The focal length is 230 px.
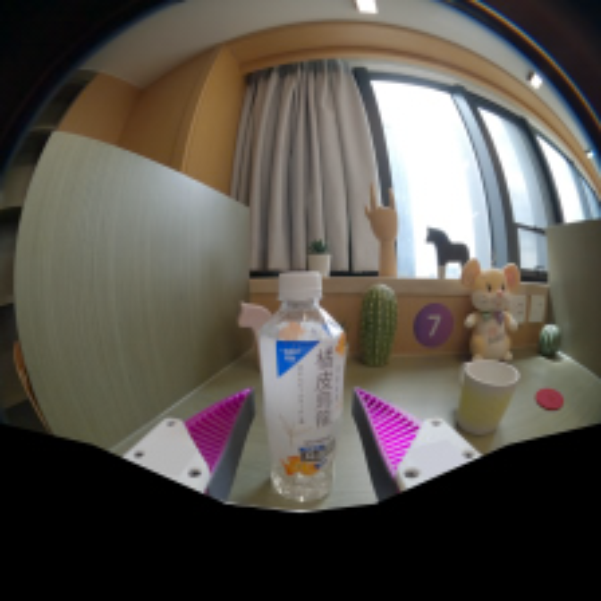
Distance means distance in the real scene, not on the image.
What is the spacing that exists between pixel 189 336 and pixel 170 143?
2.629ft

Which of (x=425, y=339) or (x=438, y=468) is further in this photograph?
(x=425, y=339)

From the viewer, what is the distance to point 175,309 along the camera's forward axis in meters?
0.361

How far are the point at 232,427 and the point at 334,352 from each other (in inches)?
3.24

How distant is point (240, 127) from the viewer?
3.143 feet

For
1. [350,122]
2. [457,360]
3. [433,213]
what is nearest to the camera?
[457,360]

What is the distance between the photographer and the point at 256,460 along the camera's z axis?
0.231 m

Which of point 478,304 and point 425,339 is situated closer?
point 478,304

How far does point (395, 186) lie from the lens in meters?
1.050

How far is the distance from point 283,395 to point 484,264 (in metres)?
1.396

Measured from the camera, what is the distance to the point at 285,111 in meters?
0.825

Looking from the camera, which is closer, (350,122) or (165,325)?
(165,325)

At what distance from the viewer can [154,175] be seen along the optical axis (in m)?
0.268

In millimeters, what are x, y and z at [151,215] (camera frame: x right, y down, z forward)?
(-225, -126, 284)

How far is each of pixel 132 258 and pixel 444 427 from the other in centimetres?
36.6

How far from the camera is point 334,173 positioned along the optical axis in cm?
83.1

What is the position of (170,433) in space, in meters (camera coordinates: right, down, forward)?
(-0.059, 0.061, 0.081)

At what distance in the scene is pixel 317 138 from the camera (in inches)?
32.65

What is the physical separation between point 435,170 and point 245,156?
3.359 ft

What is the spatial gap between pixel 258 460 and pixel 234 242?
0.482 meters

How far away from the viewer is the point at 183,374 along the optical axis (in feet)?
1.224

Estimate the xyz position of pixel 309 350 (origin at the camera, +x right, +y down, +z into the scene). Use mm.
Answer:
(5, 32, 147)

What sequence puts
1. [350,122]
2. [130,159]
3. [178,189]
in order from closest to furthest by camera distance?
[130,159] → [178,189] → [350,122]
